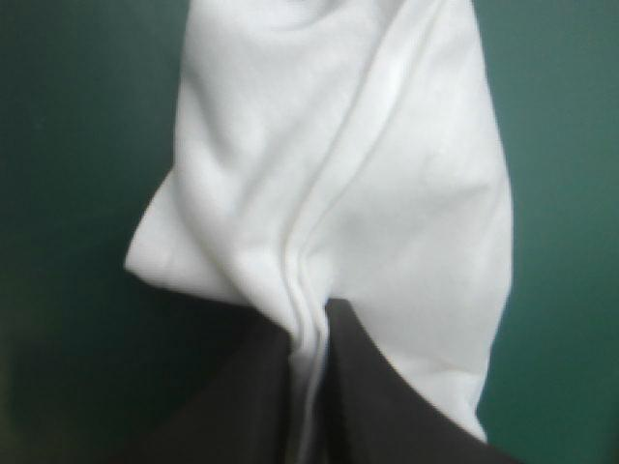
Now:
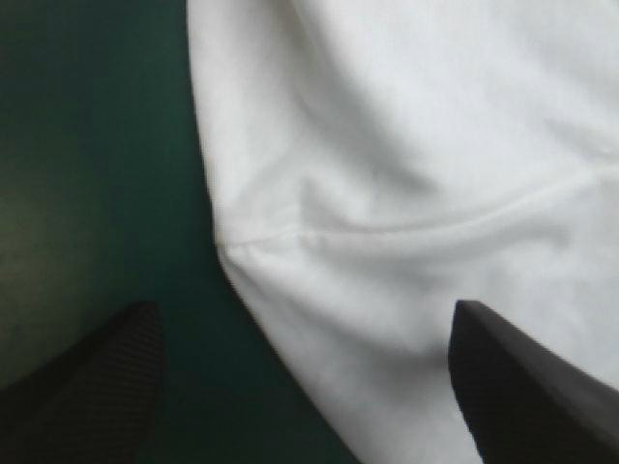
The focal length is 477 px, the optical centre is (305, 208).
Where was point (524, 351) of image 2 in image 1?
on the gripper
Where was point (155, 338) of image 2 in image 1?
on the gripper
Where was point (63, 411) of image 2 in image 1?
on the gripper
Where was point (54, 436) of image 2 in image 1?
on the gripper
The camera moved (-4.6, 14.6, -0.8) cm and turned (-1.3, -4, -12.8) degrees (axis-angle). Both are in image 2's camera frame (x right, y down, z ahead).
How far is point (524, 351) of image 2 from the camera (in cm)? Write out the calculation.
In image 1: it moves with the camera, so can't triangulate
Depth by eye ≈ 9.1 cm
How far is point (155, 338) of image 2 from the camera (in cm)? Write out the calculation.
In image 1: it moves with the camera, so can't triangulate
Depth by eye ≈ 11.3 cm
